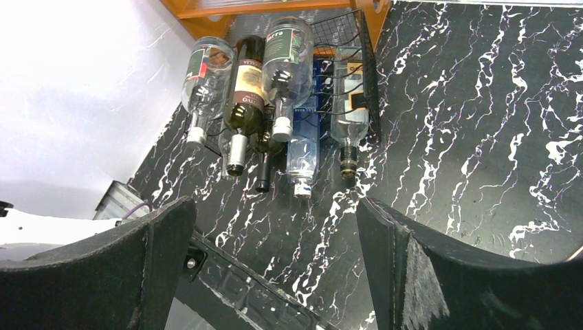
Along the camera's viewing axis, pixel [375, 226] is 11.8 cm out.
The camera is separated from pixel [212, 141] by 76.6 cm.
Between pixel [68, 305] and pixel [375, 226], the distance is 9.9 cm.
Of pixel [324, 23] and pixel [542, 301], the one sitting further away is pixel [324, 23].
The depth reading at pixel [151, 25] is 78.0 cm.
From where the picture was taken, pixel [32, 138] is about 65.9 cm away.
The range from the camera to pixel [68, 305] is 6.5 cm.
